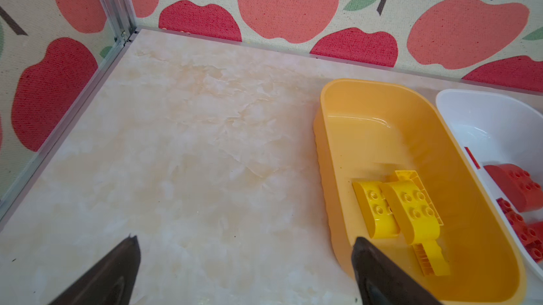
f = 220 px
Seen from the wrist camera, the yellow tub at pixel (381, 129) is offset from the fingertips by 22 centimetres to the right.
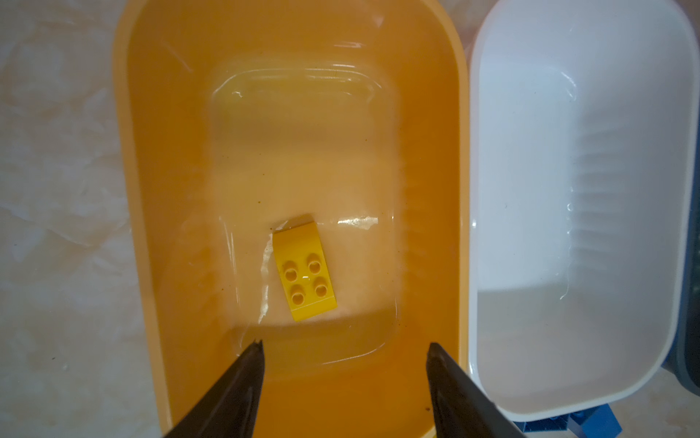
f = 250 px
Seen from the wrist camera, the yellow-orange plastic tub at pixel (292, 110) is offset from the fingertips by 3 centimetres to the left.
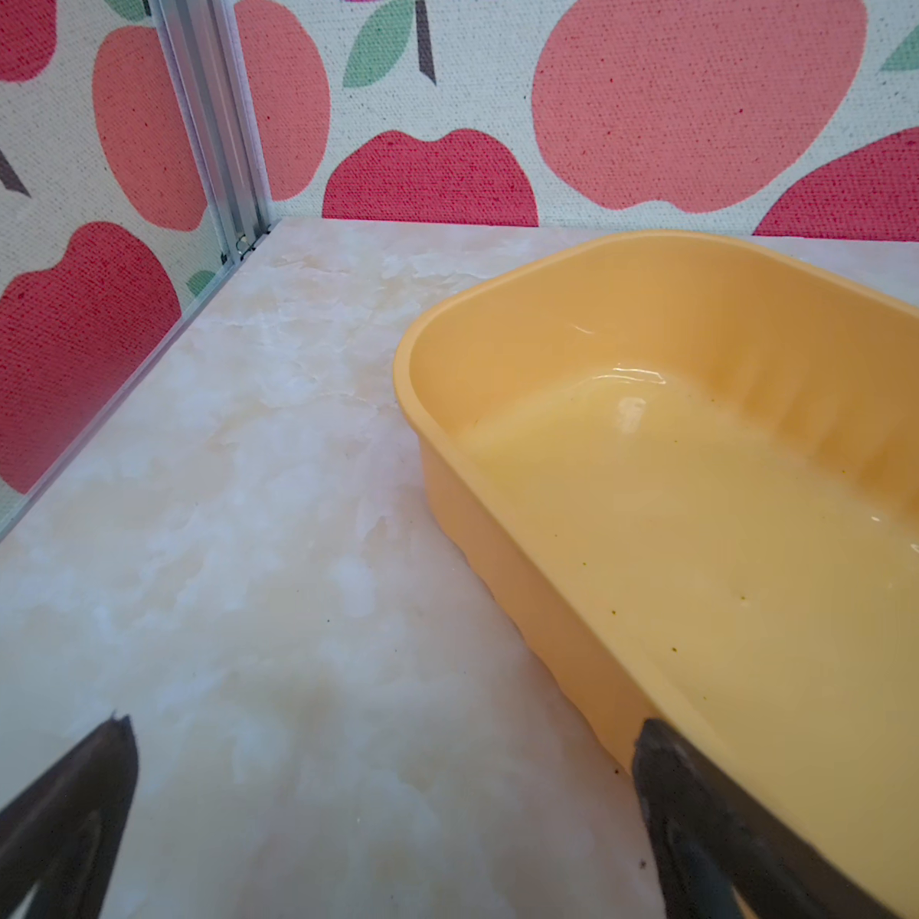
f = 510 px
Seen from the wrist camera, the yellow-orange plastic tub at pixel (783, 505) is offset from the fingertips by 16 centimetres to the right.
